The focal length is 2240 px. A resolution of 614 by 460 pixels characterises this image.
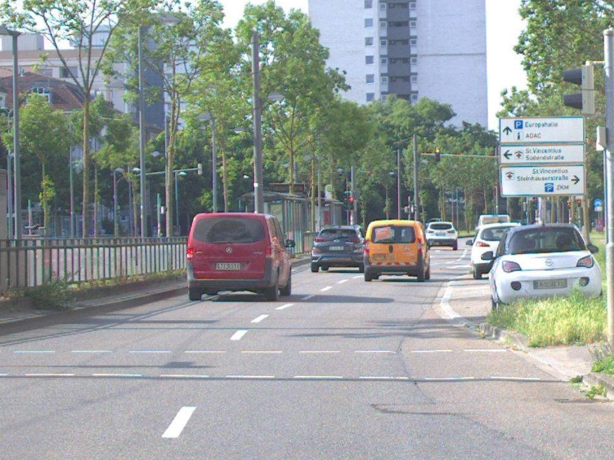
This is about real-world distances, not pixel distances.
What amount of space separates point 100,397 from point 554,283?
15.8m

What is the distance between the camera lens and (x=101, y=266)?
143ft

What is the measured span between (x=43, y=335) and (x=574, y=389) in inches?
454

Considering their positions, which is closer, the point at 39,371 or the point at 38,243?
the point at 39,371

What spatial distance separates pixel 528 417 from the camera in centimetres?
1871

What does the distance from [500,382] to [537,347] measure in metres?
5.12

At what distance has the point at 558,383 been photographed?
2236 centimetres

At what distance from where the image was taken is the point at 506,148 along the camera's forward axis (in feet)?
234

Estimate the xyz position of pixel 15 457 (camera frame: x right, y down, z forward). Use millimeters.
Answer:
(-1966, 1531, 15195)

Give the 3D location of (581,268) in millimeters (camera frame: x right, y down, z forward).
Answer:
(4310, 605, 34918)

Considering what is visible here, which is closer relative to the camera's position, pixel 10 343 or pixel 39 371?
pixel 39 371

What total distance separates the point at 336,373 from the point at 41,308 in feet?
44.2

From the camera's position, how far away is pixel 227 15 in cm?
5886

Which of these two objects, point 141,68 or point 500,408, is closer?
point 500,408

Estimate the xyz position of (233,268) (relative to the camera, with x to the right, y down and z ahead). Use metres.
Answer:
(-1.52, 0.78, 46.32)

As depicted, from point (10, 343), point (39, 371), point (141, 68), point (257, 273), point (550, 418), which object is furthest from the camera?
point (141, 68)

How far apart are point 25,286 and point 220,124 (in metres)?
38.3

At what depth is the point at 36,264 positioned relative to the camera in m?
37.6

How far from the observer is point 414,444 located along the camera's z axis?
16.2 m

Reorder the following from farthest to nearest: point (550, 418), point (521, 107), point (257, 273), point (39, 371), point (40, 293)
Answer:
point (521, 107) → point (257, 273) → point (40, 293) → point (39, 371) → point (550, 418)

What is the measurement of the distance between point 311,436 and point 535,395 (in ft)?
15.0

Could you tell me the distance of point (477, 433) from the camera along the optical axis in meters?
17.1

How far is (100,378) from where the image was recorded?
22.9 m
